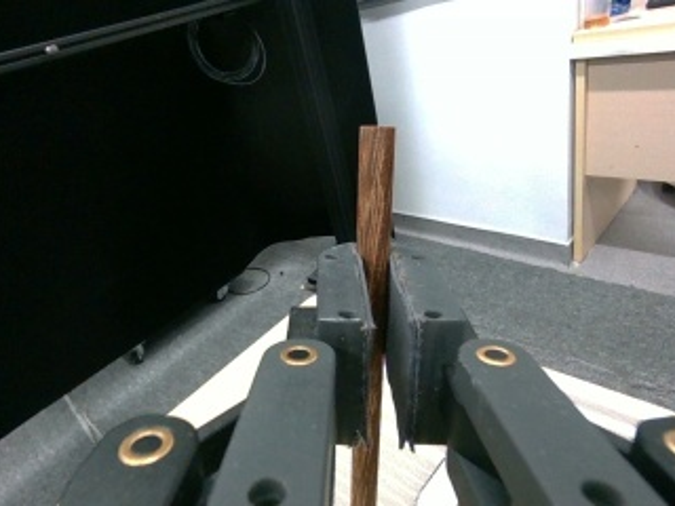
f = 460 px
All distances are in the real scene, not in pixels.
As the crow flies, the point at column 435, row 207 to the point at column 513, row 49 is 0.68 m.
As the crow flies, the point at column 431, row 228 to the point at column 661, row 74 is 0.93 m.
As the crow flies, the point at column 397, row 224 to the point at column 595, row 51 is 1.01 m.
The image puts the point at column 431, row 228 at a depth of 1.89 m.
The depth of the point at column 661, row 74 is 1.13 m.
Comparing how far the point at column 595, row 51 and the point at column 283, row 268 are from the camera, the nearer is the point at column 595, row 51.
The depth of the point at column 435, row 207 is 1.86 m.
